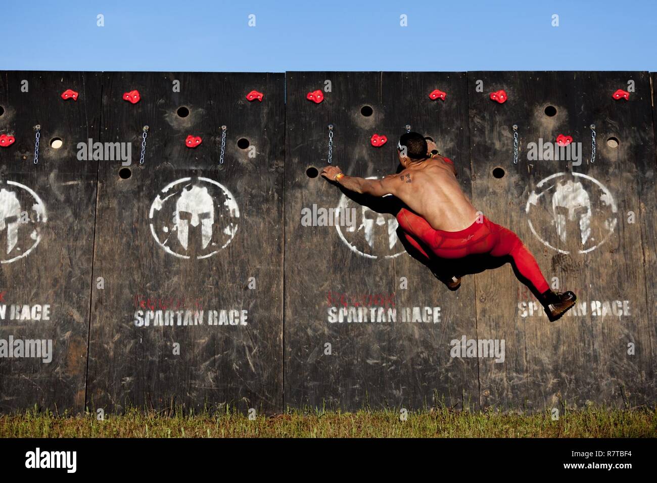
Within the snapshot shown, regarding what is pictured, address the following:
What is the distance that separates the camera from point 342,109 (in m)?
7.50

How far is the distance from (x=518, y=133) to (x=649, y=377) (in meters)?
2.98

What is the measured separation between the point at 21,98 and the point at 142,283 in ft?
8.30

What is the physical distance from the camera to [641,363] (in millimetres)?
7105

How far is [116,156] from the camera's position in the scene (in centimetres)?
738

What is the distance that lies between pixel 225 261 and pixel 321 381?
1.65 meters

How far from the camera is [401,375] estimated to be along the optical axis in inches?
279

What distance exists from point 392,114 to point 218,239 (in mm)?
2387

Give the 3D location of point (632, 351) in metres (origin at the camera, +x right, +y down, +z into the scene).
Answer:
(3.26, 1.18, 7.13)

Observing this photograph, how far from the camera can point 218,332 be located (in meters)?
7.12

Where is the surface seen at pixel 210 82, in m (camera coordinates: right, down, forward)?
(-1.33, -1.80, 7.54)

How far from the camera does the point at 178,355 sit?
23.2 feet

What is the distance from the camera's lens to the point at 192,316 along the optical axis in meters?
7.14

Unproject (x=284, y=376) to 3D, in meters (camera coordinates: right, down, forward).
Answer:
(-0.47, 1.43, 7.09)

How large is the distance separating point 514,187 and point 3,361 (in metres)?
5.82

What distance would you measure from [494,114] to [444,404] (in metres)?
3.25

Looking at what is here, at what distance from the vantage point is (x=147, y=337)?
7.10m

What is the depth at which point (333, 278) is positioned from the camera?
722 cm
